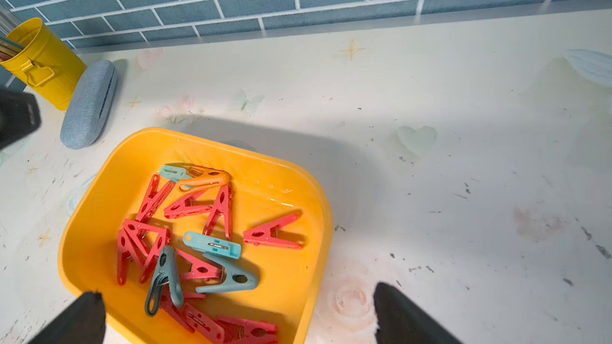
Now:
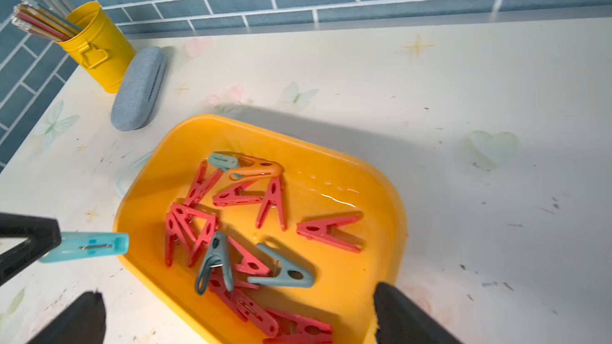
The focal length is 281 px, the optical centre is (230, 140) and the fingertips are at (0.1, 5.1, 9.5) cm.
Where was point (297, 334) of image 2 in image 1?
[244, 338]
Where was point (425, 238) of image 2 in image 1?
[360, 231]
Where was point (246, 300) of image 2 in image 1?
[194, 312]
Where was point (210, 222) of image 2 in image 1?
[161, 236]
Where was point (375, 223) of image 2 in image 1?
[314, 220]
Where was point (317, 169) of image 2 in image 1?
[261, 175]
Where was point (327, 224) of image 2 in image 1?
[271, 226]
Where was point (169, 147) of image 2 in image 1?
[115, 164]
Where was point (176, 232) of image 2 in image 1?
[128, 249]
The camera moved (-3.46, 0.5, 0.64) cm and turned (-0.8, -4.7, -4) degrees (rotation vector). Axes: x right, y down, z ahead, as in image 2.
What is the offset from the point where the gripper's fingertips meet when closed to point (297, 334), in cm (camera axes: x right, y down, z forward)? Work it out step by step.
In image 1: (244, 338)
Lens distortion: small
Without the rotation = (244, 338) rotated by (0.8, 4.7, 4) degrees = (253, 335)
Parallax in x = 253 - 297 = -44 px
Pixels from centre = 253 - 230 = 23 px
Depth = (focal length * move right - pixels from centre * move ahead) / parallax = (281 * (-3.46) - 23 * 0.64) / (-44) = (-972.26 - 14.72) / (-44) = -986.98 / (-44) = 22.4 cm
Right of the camera ≈ 5.3 cm
Down from the camera ≈ 14.5 cm
From the fingertips = (right, down, depth) - fingertips = (5.3, 14.5, 22.4) - (0.1, 5.1, 9.5) = (5.2, 9.4, 12.9) cm
Is that point where the fingertips would close? no
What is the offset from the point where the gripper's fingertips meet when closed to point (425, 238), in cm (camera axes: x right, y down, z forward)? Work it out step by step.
In image 1: (360, 231)
Lens distortion: small
Without the rotation = (360, 231) rotated by (0.8, 4.7, 4) degrees = (382, 240)
Parallax in x = 382 - 425 = -43 px
Pixels from centre = 382 - 230 = 152 px
Depth = (focal length * move right - pixels from centre * move ahead) / parallax = (281 * (-3.46) - 152 * 0.64) / (-43) = (-972.26 - 97.28) / (-43) = -1069.54 / (-43) = 24.9 cm
Right of the camera ≈ 17.3 cm
Down from the camera ≈ 8.1 cm
From the fingertips = (right, down, depth) - fingertips = (17.3, 8.1, 24.9) - (0.1, 5.1, 9.5) = (17.2, 3.0, 15.4) cm
Is that point where the fingertips would close? no
